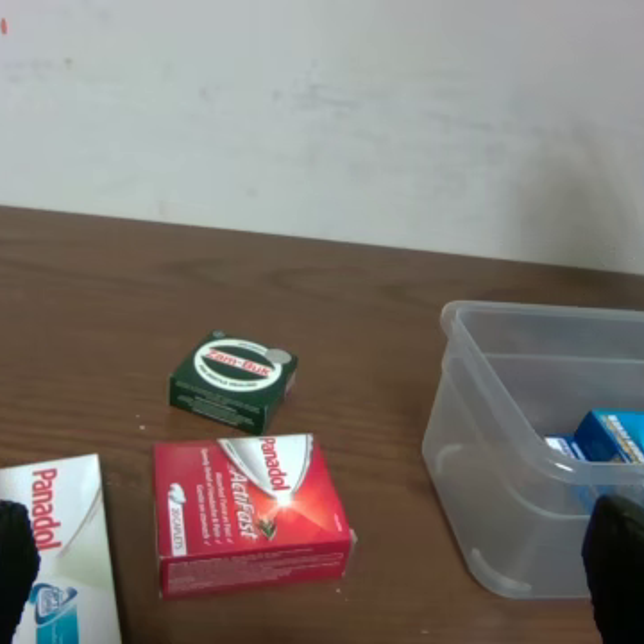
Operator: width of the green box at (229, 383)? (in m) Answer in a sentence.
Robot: It's about 0.068 metres across.
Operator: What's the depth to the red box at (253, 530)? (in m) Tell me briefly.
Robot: 0.261 metres or so.
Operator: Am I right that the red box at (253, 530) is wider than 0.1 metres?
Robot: Nope.
